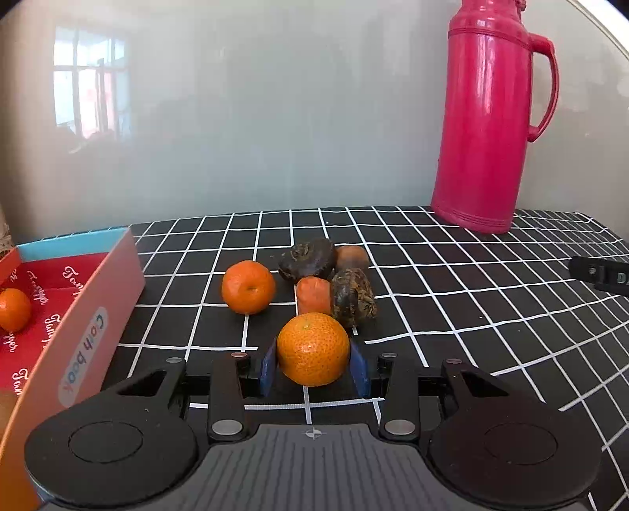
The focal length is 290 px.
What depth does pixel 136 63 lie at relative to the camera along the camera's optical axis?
11.54 inches

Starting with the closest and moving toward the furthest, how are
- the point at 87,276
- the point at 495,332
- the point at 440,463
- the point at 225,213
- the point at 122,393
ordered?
the point at 440,463
the point at 122,393
the point at 495,332
the point at 87,276
the point at 225,213

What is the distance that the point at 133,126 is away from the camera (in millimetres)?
337

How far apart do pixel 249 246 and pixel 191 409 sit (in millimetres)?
197

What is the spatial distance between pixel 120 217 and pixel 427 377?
47.6 cm

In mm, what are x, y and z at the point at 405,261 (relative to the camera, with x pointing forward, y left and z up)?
(284, -91, -6)

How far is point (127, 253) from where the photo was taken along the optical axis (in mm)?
205

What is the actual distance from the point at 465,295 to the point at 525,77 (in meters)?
0.30

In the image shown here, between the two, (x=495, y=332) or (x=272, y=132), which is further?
(x=272, y=132)

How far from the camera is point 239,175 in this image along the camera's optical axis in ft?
1.31

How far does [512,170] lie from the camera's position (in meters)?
0.32

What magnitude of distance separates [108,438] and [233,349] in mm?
141

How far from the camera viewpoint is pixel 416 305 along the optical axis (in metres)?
0.22

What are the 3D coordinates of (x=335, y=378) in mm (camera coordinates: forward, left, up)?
(124, -9, -55)

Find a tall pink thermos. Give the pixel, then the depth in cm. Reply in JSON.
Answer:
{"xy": [491, 117], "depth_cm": 29.3}

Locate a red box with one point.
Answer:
(58, 314)

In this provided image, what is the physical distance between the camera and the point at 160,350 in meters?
0.18

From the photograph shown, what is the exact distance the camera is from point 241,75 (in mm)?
333

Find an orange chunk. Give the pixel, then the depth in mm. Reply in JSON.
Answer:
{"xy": [313, 295], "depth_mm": 196}

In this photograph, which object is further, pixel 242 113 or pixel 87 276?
pixel 242 113
